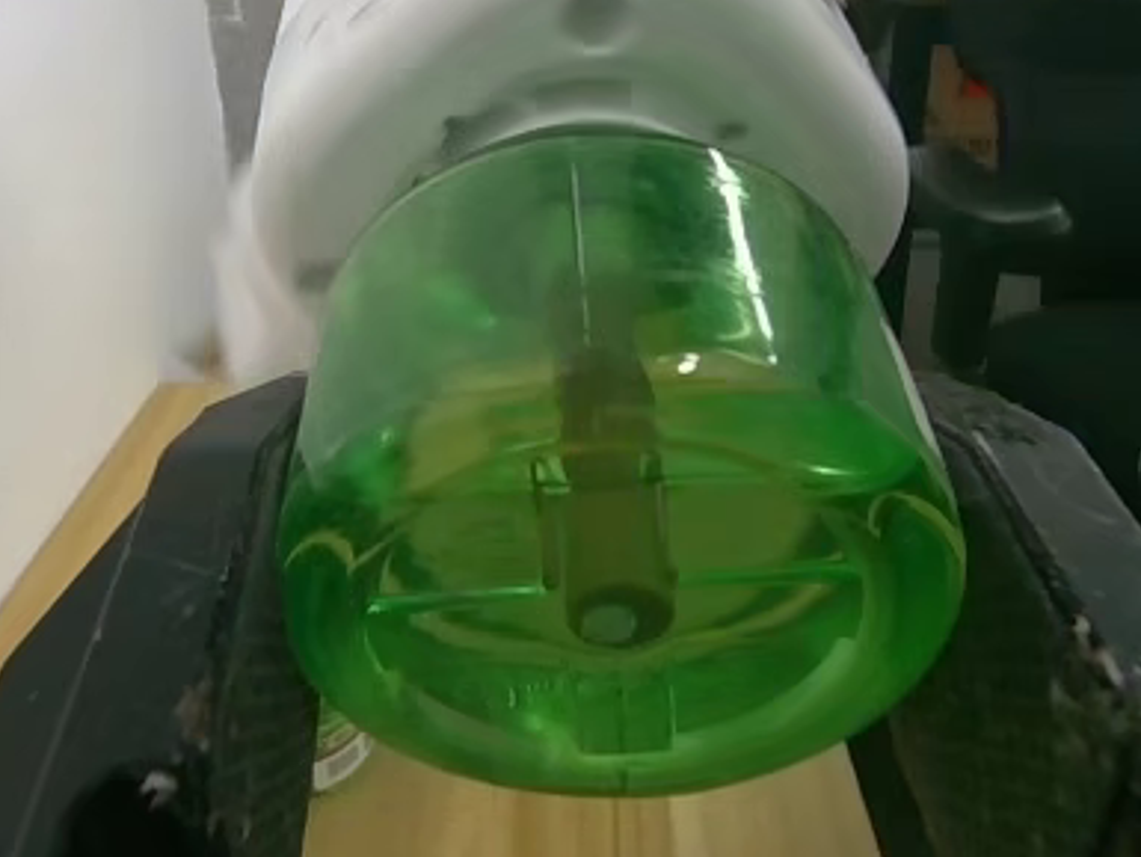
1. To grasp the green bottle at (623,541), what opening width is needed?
3.8 centimetres
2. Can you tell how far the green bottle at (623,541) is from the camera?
6.8 centimetres
